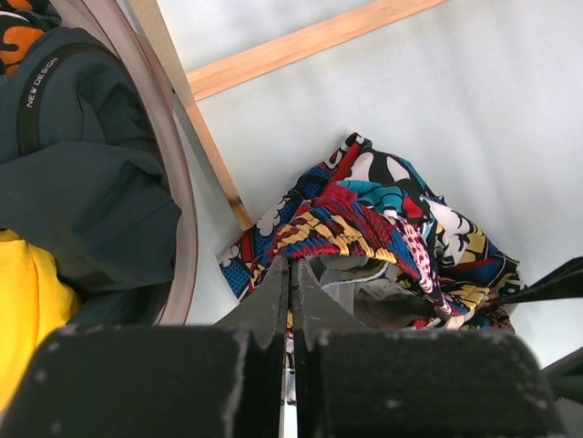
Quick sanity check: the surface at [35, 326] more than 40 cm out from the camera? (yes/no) No.
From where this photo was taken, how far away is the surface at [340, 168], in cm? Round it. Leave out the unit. 34
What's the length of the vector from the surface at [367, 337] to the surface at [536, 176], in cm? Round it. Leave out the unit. 46
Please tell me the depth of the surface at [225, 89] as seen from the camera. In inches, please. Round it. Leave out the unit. 13
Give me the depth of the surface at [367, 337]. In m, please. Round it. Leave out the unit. 0.03
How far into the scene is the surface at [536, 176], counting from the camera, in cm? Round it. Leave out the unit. 40
